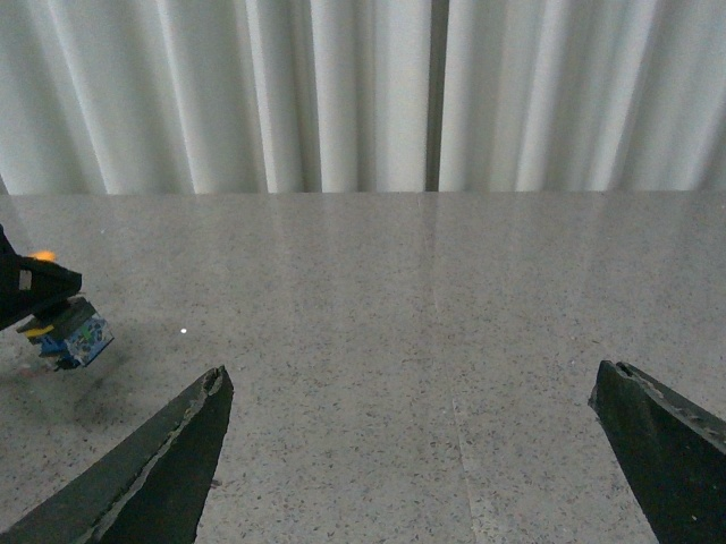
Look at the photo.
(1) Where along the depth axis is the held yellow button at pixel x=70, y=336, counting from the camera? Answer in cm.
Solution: 30.7 cm
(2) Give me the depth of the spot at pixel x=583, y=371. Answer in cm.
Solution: 33.7 cm
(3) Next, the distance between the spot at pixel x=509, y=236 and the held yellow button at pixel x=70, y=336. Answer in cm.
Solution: 45.0 cm
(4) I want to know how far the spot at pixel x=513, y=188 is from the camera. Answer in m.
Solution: 0.703 m
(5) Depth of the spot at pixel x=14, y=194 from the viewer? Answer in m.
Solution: 0.693 m
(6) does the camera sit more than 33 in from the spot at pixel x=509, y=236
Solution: Nope
